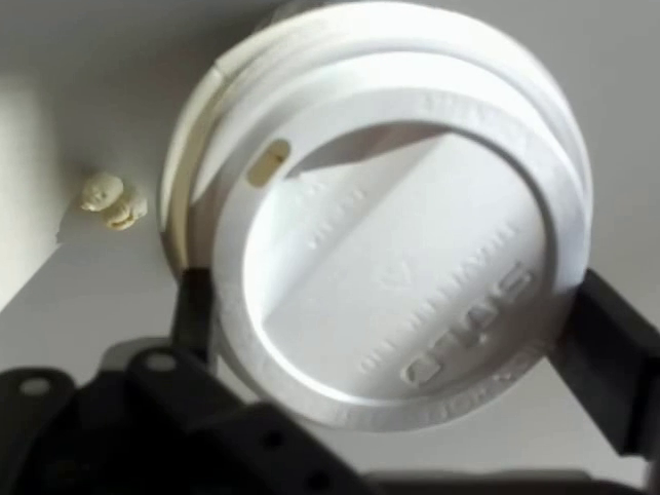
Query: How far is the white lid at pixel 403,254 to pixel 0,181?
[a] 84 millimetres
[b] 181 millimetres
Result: b
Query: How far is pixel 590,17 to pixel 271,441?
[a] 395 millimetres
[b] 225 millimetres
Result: b
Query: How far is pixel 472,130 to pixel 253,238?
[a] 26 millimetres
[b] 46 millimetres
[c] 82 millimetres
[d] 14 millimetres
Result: b
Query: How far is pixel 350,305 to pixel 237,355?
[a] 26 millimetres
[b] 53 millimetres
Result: a
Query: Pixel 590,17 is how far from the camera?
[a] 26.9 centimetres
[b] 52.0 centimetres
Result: a
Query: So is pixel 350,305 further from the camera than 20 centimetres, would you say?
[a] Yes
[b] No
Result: b
